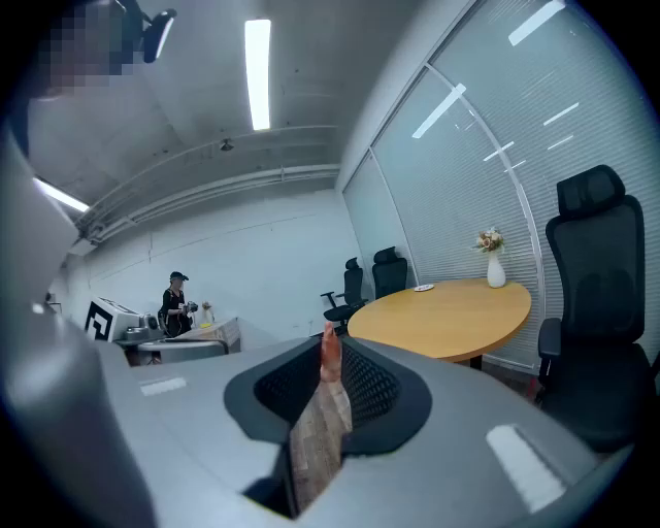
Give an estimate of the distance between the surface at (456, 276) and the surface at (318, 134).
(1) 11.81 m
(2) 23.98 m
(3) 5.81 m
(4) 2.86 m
(4)
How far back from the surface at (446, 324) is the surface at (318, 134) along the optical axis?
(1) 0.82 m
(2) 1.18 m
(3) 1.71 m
(3)
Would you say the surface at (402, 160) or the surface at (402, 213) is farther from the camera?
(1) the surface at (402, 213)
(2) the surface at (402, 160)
(1)
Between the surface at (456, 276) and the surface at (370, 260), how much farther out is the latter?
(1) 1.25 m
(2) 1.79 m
(1)
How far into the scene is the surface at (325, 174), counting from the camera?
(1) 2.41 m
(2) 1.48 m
(1)
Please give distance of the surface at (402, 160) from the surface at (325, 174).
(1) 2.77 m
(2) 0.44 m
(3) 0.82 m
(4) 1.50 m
(4)
